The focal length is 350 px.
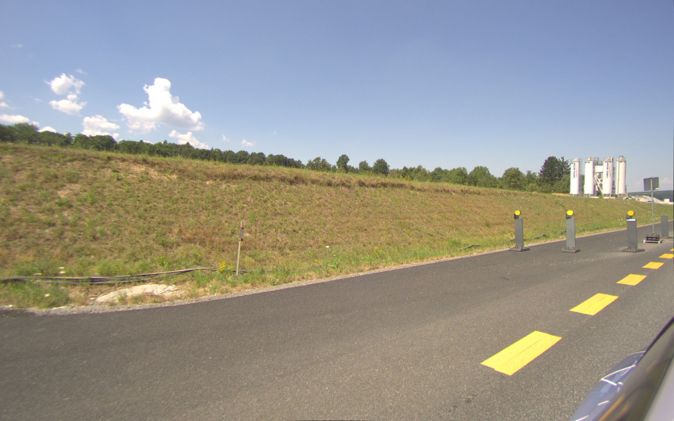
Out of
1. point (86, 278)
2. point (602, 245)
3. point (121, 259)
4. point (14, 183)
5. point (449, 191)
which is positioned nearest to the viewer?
point (86, 278)

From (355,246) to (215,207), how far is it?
193 inches

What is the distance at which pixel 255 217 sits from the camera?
38.6 ft

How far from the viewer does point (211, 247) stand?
9.83 metres

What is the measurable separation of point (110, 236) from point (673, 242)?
21.3 metres

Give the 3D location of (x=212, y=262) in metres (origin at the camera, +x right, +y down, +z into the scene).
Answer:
(-3.17, 1.42, 9.19)

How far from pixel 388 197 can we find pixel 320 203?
4.96 m

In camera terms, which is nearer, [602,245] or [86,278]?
[86,278]

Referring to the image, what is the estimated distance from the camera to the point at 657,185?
54.6 feet

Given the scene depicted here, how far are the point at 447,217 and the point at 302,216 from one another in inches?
375

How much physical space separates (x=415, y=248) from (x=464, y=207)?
11063mm

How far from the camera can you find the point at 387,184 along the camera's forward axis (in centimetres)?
1950

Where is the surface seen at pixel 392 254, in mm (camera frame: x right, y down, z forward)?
(2150, 1638, 12377)

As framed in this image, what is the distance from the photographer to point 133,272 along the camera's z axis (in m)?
7.83

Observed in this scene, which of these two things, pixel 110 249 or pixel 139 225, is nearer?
pixel 110 249

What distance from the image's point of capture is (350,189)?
1697 cm

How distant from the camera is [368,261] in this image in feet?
33.1

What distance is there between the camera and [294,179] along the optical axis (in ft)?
50.9

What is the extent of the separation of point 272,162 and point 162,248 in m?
8.09

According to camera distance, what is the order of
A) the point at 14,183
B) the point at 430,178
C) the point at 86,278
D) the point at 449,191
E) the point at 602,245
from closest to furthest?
the point at 86,278 < the point at 14,183 < the point at 602,245 < the point at 449,191 < the point at 430,178

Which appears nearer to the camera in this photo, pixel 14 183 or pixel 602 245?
pixel 14 183

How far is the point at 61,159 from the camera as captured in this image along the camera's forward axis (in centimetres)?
1069

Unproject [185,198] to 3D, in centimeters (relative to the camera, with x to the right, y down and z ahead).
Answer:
(-482, -27, 1143)
